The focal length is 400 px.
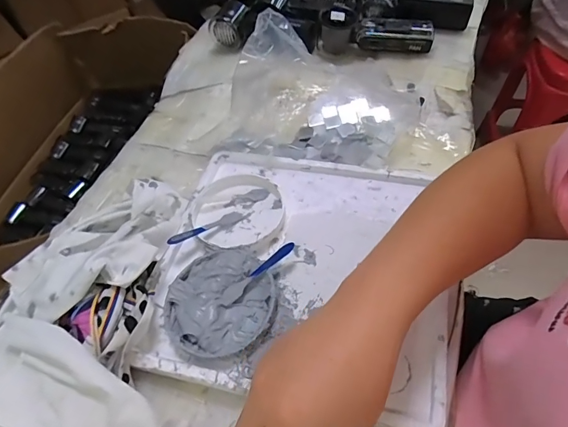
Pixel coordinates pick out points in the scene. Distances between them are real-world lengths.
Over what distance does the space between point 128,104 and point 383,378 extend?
105.7cm

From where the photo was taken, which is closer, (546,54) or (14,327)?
(14,327)

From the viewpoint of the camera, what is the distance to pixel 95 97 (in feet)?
3.51

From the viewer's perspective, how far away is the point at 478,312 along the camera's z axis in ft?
1.67

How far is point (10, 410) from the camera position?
312 mm

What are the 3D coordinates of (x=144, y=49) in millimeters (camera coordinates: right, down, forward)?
(-346, -409, 990)

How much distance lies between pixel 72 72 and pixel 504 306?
3.608 ft

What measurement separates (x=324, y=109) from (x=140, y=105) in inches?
28.68

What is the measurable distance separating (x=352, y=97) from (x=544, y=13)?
77.7 cm

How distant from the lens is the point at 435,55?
0.56m

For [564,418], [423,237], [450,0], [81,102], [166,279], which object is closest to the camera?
[564,418]

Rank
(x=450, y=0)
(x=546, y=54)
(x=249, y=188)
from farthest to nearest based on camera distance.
(x=546, y=54), (x=450, y=0), (x=249, y=188)

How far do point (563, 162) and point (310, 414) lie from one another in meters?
0.23

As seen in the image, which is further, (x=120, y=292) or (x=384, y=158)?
(x=384, y=158)

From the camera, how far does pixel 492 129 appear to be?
4.427 ft

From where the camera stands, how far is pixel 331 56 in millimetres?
586

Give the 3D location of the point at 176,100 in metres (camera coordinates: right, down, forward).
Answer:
(-0.159, -0.169, 0.595)

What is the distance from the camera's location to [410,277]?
0.27 m

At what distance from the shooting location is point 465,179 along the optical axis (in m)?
0.32

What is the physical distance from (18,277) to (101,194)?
5.88 inches

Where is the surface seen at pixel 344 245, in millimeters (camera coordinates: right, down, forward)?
(61, 32, 397)

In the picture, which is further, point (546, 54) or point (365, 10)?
point (546, 54)

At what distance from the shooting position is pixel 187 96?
1.945 ft
